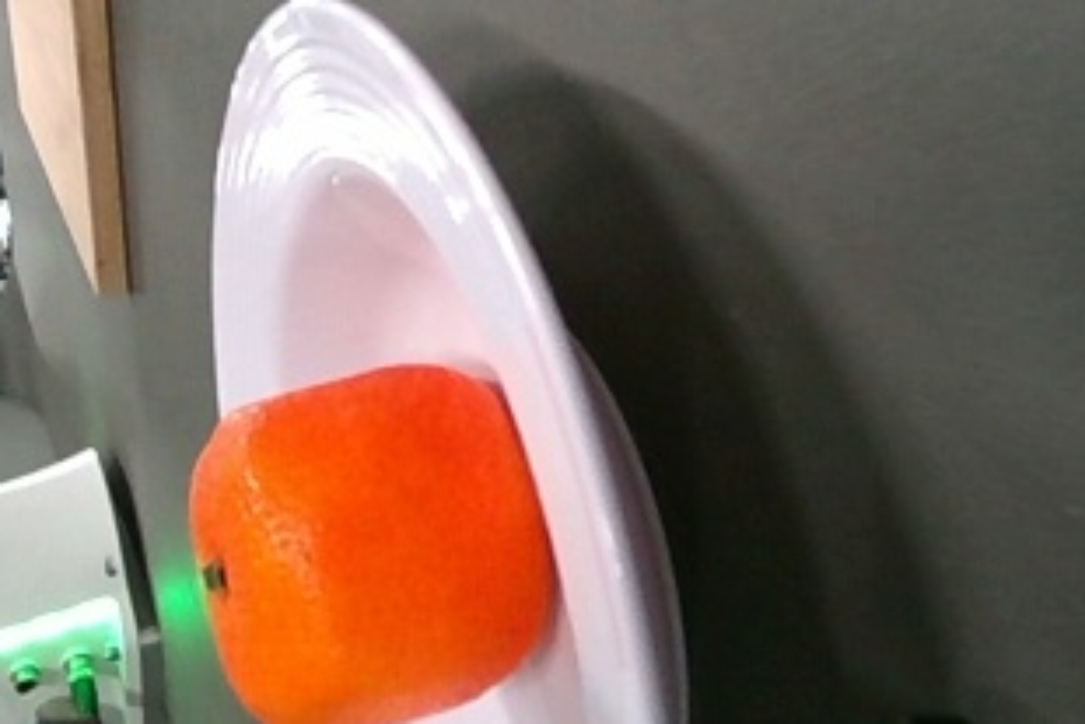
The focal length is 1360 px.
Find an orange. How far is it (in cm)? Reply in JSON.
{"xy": [372, 547], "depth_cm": 21.8}
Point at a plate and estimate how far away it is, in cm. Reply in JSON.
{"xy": [484, 316], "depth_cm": 17.1}
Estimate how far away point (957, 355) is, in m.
0.145
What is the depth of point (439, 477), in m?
0.224
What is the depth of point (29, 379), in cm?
131.0
